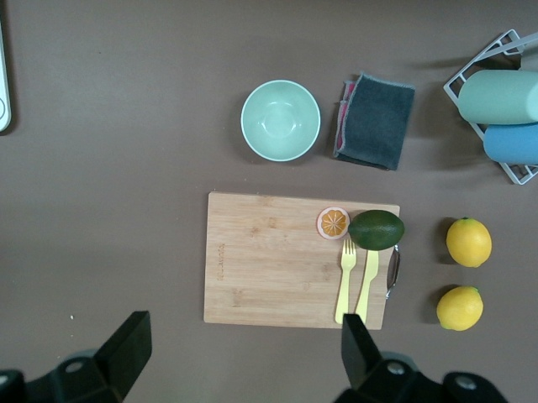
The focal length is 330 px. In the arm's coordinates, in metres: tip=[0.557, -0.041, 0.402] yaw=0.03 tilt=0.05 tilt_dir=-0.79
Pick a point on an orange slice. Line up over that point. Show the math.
Orange slice: pixel (333, 220)
Going straight down, the gripper lands at: (254, 202)
Error right in the picture ≈ 0.134 m
Error up in the picture ≈ -0.032 m
Picture right, in the arm's axes = (cos(yaw), sin(yaw)) = (cos(0.03), sin(0.03)) = (1.000, 0.030)
Picture up, in the arm's axes = (-sin(yaw), cos(yaw)) = (-0.030, 1.000)
Move = error right × picture right + error up × picture up = 0.134 × (1.000, 0.030) + (-0.032) × (-0.030, 1.000) = (0.135, -0.028) m
New position = tip + move = (0.557, -0.041) + (0.135, -0.028) = (0.692, -0.069) m
Length of the move = √(0.135² + (-0.028)²) = 0.138 m
Lined up to begin with (within 0.02 m)? 0.138 ≥ 0.02, so no
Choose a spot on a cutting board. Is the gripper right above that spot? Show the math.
Cutting board: pixel (273, 272)
Going straight down, the gripper lands at: (254, 202)
Error right in the picture ≈ 0.031 m
Error up in the picture ≈ -0.125 m
Picture right, in the arm's axes = (cos(yaw), sin(yaw)) = (cos(0.03), sin(0.03)) = (1.000, 0.030)
Picture up, in the arm's axes = (-sin(yaw), cos(yaw)) = (-0.030, 1.000)
Move = error right × picture right + error up × picture up = 0.031 × (1.000, 0.030) + (-0.125) × (-0.030, 1.000) = (0.035, -0.124) m
New position = tip + move = (0.557, -0.041) + (0.035, -0.124) = (0.592, -0.165) m
Length of the move = √(0.035² + (-0.124)²) = 0.129 m
Lined up (within 0.02 m)? 0.129 ≥ 0.02, so no
